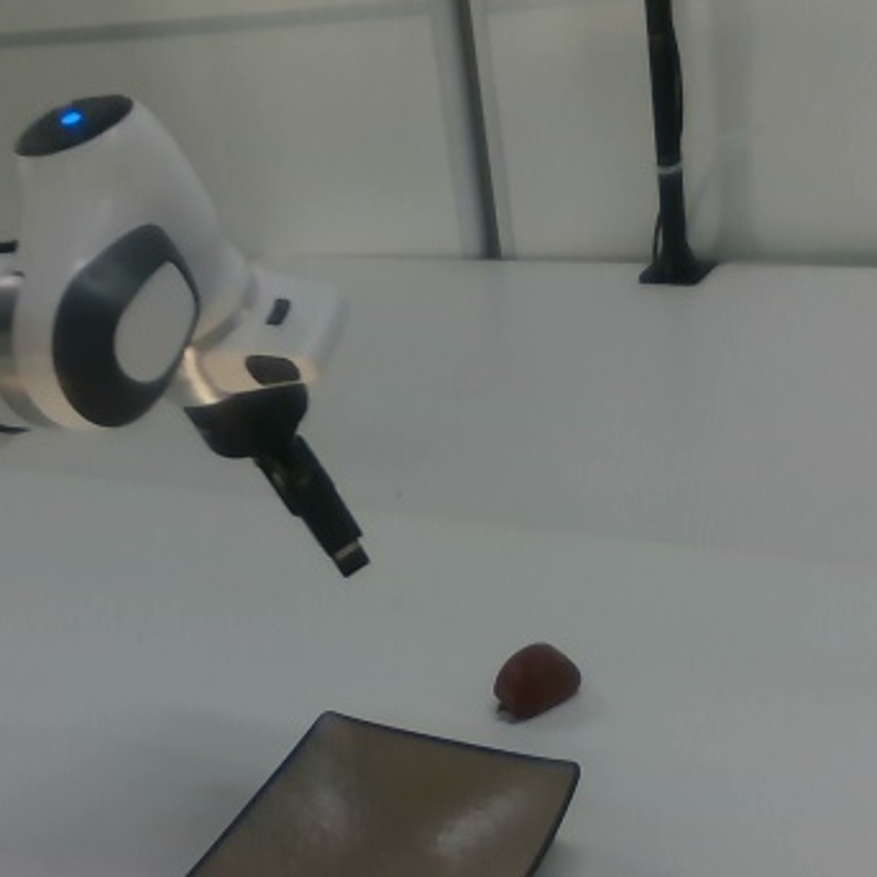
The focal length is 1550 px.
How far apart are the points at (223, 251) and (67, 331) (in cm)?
13.9
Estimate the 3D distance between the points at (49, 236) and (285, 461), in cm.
23.1
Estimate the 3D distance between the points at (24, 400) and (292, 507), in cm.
23.0
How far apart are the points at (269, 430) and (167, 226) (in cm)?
15.9
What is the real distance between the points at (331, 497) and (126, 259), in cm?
22.1
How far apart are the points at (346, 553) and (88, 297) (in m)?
0.288
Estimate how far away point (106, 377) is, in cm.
80.7
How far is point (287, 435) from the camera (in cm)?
97.1
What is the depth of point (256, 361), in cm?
90.1
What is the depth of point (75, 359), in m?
0.797
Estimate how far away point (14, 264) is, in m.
0.818
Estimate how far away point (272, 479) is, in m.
1.001
